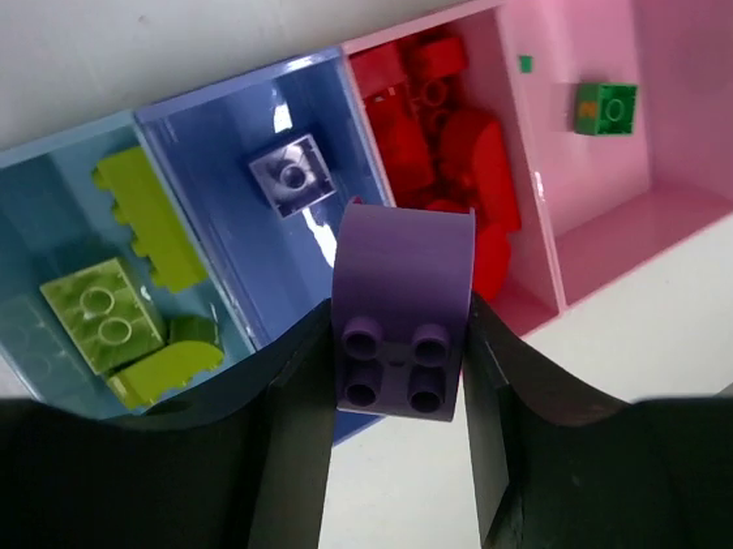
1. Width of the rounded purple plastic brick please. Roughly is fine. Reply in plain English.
That'd be about 3cm.
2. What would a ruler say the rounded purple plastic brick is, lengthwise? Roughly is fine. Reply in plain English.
close to 5cm
